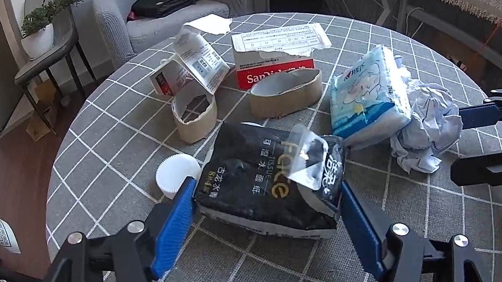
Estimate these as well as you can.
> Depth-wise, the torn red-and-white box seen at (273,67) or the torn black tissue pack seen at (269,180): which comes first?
The torn black tissue pack.
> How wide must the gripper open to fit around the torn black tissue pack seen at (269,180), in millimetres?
Approximately 70 mm.
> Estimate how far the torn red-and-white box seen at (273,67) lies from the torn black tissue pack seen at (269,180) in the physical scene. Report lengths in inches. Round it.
Approximately 5 in.
